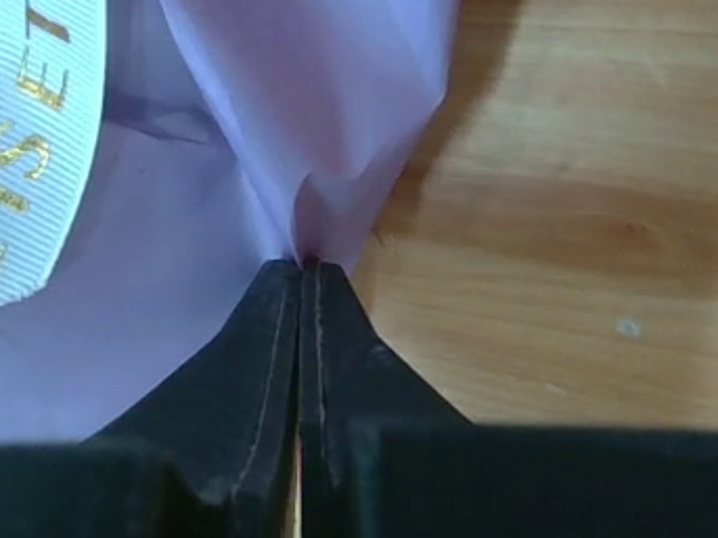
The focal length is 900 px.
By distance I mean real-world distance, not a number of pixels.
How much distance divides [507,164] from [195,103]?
5.1 cm

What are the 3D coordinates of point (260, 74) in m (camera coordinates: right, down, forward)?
(-0.014, -0.027, 0.124)

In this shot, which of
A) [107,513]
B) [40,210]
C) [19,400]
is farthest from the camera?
[19,400]

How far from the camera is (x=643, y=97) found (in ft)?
0.445

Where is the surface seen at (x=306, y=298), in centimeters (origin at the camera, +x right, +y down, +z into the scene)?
(-0.7, 0.4, 12.2)

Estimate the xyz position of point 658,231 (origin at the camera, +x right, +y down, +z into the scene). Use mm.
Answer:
(45, -6, 140)

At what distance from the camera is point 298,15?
127mm

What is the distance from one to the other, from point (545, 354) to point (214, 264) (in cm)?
5.6

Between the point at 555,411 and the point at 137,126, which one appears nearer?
the point at 137,126

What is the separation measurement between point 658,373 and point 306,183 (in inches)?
2.49

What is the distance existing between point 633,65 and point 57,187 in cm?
8.6

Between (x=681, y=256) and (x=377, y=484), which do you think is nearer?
(x=377, y=484)

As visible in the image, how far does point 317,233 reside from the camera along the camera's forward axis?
0.135 metres

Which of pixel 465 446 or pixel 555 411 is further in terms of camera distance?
pixel 555 411

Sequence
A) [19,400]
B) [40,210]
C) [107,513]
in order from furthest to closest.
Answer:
[19,400], [40,210], [107,513]

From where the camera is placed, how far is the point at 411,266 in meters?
0.158

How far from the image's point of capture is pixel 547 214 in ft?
0.479

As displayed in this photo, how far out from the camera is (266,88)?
124 millimetres

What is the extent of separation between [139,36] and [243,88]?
0.018m

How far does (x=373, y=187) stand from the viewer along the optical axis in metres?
0.137

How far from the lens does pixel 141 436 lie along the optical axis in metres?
0.079

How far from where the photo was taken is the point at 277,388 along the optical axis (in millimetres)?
92

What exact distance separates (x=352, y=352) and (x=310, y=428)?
21mm
